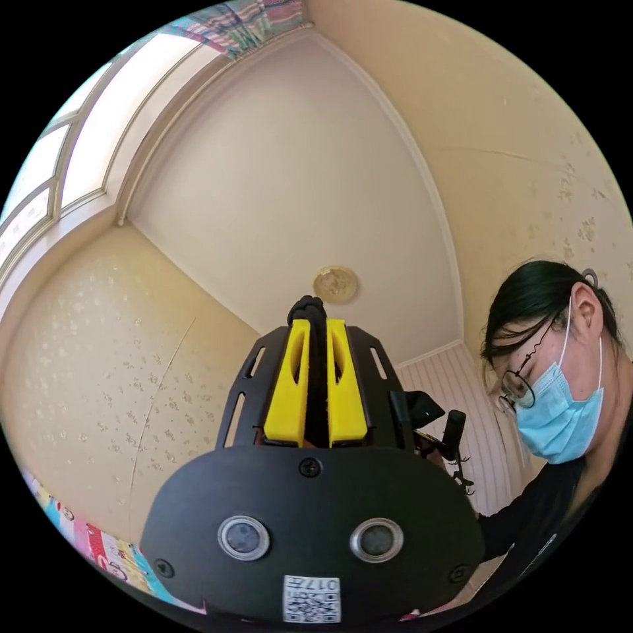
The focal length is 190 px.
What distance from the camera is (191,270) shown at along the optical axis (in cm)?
142.0

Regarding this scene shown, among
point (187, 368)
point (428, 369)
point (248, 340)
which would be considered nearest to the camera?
point (187, 368)

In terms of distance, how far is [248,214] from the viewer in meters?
1.13

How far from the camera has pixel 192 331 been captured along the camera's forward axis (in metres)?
1.32

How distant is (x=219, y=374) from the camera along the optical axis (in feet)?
4.52

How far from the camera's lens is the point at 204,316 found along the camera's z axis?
1471 millimetres

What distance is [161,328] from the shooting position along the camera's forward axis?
3.588 feet

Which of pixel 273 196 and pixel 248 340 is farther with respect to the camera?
pixel 248 340

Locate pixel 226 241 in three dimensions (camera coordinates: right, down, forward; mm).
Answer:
(-731, -638, 1267)

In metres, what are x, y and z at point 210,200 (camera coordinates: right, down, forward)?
(-0.785, -0.878, 1.016)

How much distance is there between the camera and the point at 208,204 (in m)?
1.04

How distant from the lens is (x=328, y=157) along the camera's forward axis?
2.845 feet

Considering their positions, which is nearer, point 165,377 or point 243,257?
point 165,377

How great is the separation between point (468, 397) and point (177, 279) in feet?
10.82

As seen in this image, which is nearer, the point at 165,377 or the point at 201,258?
the point at 165,377

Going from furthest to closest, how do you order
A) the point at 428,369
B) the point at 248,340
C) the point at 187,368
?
1. the point at 428,369
2. the point at 248,340
3. the point at 187,368

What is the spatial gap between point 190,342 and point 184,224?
3.111ft

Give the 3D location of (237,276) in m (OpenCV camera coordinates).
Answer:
(-0.718, -0.407, 1.502)

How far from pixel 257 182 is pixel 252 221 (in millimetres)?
285

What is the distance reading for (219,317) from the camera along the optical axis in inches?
63.37

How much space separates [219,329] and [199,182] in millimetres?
1231

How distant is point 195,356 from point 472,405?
9.333 feet

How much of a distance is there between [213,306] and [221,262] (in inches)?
17.76
